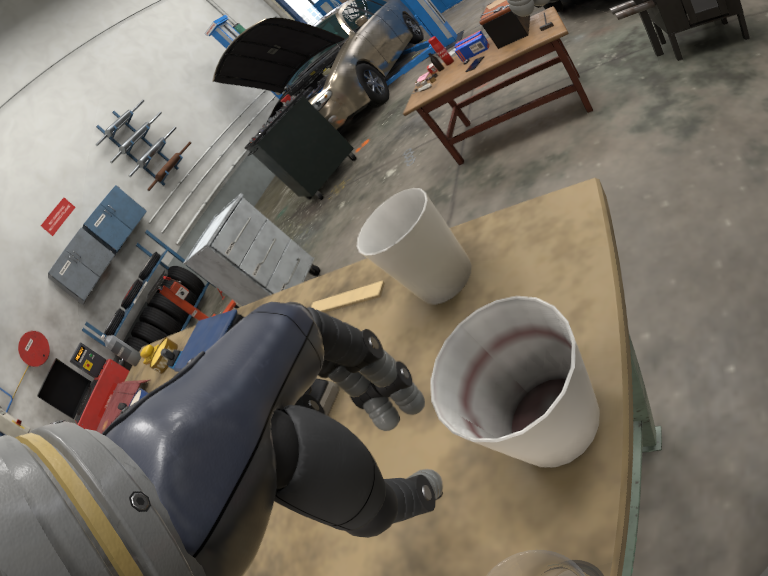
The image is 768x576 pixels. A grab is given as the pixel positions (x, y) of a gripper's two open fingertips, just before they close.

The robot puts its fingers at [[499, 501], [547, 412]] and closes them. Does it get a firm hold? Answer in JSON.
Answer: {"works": false, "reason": "slips"}

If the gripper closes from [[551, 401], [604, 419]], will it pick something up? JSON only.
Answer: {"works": true}

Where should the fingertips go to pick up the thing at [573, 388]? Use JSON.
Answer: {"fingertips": [[481, 495], [523, 407]]}

